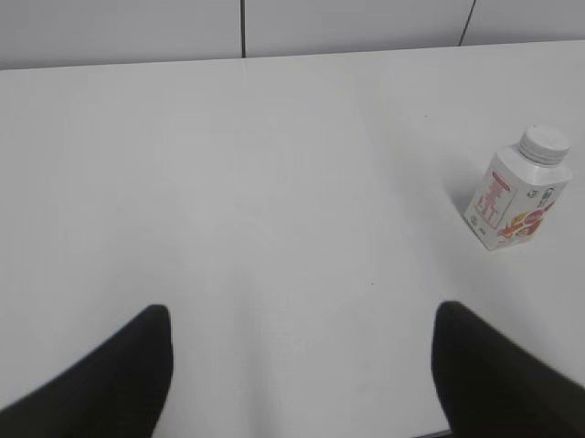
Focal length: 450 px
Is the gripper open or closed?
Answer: It is open.
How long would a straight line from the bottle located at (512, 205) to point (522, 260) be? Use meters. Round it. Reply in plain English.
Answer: The segment joining the bottle located at (512, 205) and point (522, 260) has a length of 0.07 m.
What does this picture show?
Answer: A small white bottle with reddish markings stands on a white surface toward the right, with two dark gripper fingers at the bottom edge.
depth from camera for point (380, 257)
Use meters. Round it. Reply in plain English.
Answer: In this image, the depth of point (380, 257) is roughly 0.43 m.
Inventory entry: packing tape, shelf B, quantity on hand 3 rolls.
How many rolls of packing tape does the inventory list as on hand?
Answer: The inventory lists 3 rolls of packing tape on hand.
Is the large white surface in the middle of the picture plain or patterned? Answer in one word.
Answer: Plain
